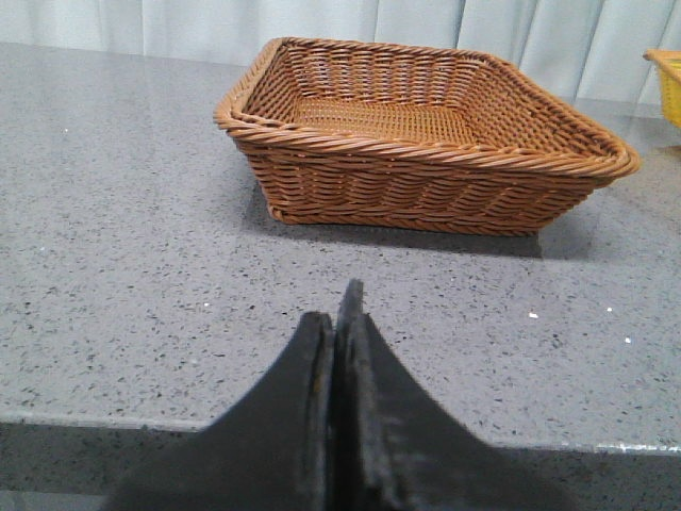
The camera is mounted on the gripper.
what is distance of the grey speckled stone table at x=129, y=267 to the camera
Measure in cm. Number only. 26.6
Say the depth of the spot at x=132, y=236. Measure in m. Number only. 0.293
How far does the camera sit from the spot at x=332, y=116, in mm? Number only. 514
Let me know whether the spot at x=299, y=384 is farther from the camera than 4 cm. Yep.
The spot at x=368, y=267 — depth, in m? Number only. 0.287
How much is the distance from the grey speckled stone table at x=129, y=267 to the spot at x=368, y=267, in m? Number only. 0.125
